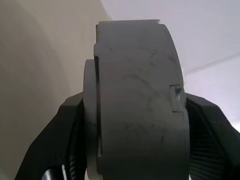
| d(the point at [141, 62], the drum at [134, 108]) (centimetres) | 2 |
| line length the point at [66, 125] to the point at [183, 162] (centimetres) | 4 |
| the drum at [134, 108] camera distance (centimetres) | 7 |
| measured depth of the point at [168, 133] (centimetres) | 7 |
